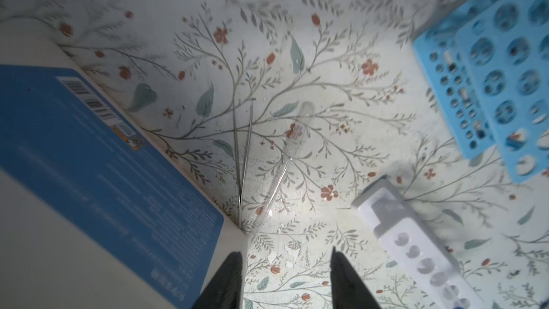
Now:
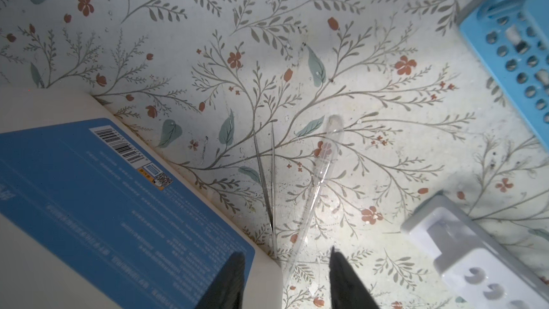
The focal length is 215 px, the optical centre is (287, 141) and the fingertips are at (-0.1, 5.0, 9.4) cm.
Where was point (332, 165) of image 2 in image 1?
[300, 146]
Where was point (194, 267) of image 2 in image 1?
[169, 224]
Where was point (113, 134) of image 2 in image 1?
[82, 87]
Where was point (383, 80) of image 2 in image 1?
[351, 77]
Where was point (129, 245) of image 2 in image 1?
[107, 196]
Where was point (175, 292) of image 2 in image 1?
[153, 243]
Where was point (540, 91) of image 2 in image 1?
[460, 104]
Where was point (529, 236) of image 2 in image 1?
[442, 214]
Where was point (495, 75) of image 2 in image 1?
[433, 86]
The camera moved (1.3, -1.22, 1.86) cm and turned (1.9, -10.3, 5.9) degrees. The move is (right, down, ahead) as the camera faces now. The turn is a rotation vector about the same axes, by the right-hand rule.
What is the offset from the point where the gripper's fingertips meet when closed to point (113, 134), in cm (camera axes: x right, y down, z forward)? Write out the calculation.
Same point in image 1: (82, 87)
Lens distortion: small
Without the rotation = (82, 87) rotated by (-1.9, 10.3, -5.9) degrees = (143, 118)
Shift in x = 143 - 113 = 30 px
Pixels from centre = 143 - 287 = -144 px
Depth = (focal length * move right - pixels from centre * move ahead) / shift = (215 * 1.3 - (-144) * 1.86) / 30 = (279.5 - (-267.84)) / 30 = 547.34 / 30 = 18.2 cm
Right of the camera = (x - centre x) * depth / focal length = (113 - 287) * 18.2 / 215 = -14.7 cm
Down from the camera = (y - centre y) * depth / focal length = (134 - 141) * 18.2 / 215 = -0.6 cm
Offset = (right, down, depth) - fingertips = (-14.7, -0.6, 18.2) - (-0.1, 5.0, 9.4) = (-14.6, -5.6, 8.8) cm
If I closed now, would that point be between the fingertips? no
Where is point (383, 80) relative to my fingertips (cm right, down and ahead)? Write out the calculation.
Same point in image 1: (351, 77)
Lens distortion: small
Without the rotation = (351, 77) rotated by (-1.9, 10.3, -5.9) degrees = (388, 72)
Shift in y = 72 - 80 = -8 px, too small to triangulate
Estimated depth ≈ 17.2 cm
Right of the camera ≈ 7.7 cm
Down from the camera ≈ -4.6 cm
Offset = (right, down, depth) - fingertips = (7.7, -4.6, 17.2) - (-0.1, 5.0, 9.4) = (7.8, -9.6, 7.8) cm
If I closed now, would that point be between the fingertips? no
